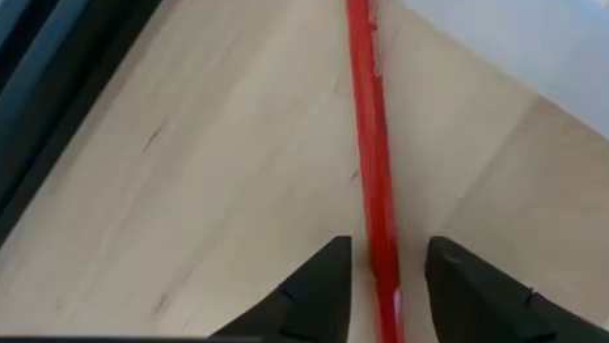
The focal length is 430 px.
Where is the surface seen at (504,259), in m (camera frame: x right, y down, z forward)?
(0.051, 0.022, 0.101)

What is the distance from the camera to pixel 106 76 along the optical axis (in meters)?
0.12

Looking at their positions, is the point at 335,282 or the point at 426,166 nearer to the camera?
the point at 335,282

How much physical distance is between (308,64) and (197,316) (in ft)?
0.24

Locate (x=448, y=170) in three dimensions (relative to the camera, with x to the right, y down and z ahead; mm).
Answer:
(37, 0, 104)

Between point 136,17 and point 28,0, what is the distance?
0.098 feet

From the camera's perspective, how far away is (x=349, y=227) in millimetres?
110

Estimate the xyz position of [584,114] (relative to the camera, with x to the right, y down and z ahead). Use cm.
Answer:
(6.9, -1.4, 9.7)

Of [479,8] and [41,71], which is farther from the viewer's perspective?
[41,71]

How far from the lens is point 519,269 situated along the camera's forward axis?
10.0 centimetres

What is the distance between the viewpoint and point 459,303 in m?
0.08

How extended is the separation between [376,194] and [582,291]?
0.06 m

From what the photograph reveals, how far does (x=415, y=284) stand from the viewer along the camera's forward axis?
0.11 metres

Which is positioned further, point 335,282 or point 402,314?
point 402,314

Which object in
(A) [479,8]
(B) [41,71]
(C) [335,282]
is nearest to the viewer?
(C) [335,282]

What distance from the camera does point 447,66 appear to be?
10.5 centimetres

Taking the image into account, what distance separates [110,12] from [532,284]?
13.2cm

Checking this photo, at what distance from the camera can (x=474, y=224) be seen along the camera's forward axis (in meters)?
0.10

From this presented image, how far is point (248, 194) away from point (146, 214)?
30mm

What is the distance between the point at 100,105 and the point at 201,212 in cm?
4.2

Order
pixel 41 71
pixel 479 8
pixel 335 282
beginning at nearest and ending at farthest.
pixel 335 282 → pixel 479 8 → pixel 41 71

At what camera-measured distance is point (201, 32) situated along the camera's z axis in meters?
0.12

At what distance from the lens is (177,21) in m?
0.12
